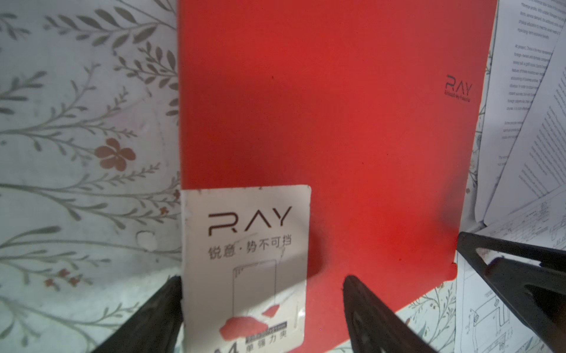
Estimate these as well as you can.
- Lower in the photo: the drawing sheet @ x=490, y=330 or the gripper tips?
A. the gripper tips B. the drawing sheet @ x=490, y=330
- B
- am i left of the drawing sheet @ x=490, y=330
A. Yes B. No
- A
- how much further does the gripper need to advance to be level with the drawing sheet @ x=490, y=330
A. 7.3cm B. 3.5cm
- A
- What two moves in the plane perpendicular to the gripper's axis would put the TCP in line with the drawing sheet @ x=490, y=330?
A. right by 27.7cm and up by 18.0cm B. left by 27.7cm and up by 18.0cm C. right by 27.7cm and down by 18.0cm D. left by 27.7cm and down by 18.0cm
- C
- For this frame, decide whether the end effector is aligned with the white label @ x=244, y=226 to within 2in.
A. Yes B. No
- A
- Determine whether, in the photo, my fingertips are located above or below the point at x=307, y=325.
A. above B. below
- A
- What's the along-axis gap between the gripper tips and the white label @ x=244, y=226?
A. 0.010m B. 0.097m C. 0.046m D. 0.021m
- A
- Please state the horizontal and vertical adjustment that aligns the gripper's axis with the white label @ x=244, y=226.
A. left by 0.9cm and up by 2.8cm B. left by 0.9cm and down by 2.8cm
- A
